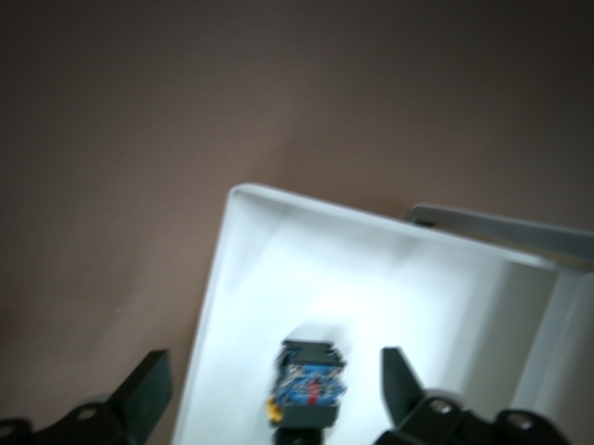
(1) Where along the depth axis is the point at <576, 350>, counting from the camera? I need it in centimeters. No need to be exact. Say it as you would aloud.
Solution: Seventeen centimetres.
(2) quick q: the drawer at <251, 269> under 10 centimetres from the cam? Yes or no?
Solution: No.
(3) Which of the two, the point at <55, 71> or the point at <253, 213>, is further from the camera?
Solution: The point at <55, 71>.
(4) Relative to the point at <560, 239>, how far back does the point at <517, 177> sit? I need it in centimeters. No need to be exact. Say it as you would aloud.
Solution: Sixteen centimetres.
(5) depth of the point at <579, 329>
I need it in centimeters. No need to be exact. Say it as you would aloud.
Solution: Sixteen centimetres.
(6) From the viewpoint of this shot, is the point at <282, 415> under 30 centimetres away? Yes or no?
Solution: Yes.
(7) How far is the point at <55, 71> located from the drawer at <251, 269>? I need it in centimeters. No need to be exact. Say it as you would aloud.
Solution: Nineteen centimetres.
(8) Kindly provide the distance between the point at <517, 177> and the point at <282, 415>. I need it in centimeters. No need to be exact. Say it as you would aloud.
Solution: Twenty-nine centimetres.
